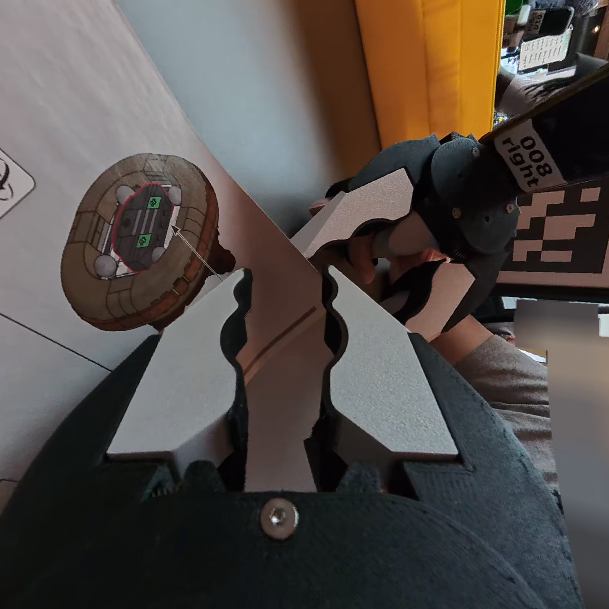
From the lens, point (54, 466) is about 6.0 cm away.
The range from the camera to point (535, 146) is 16.9 cm.
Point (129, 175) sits 10.5 cm from the camera.
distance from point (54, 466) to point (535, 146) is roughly 23.1 cm
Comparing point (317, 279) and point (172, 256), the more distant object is point (317, 279).
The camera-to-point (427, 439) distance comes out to 6.7 cm.
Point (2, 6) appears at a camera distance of 7.3 cm.
